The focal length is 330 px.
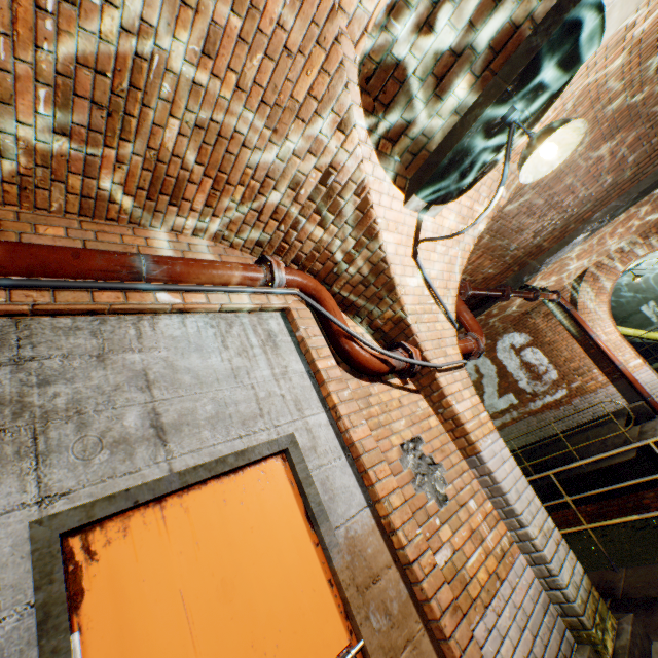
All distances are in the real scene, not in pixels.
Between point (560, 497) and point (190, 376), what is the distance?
10525 mm

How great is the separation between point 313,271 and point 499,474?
250cm

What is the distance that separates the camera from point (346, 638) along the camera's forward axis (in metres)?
1.64

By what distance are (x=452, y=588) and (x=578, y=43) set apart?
12.5 ft

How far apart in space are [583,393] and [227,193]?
38.8ft

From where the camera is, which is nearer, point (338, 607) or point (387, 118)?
point (338, 607)

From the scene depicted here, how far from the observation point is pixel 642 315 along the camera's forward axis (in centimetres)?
1628

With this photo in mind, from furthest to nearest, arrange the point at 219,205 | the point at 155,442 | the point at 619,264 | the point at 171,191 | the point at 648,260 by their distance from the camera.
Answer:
the point at 648,260 → the point at 619,264 → the point at 219,205 → the point at 171,191 → the point at 155,442

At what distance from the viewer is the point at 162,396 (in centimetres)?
180

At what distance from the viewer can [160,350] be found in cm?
195

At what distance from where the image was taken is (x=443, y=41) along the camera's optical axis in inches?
83.0

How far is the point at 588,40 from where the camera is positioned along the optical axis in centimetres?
228

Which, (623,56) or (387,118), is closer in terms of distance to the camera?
(387,118)

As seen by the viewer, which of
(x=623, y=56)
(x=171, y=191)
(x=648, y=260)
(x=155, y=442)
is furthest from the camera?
(x=648, y=260)

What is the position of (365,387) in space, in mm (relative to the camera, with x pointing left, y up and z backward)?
(-323, -513, -2908)

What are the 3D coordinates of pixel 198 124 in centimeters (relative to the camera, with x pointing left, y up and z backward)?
(82, 129, -208)

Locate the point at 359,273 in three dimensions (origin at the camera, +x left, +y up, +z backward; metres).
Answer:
(-0.29, 0.52, -3.12)

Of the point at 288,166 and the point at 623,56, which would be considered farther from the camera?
the point at 623,56

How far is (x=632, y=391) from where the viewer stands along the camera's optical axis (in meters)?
9.21

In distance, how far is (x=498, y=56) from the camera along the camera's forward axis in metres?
2.26

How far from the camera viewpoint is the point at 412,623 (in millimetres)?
1850

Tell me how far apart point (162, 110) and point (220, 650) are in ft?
8.98

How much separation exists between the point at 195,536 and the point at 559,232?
718cm
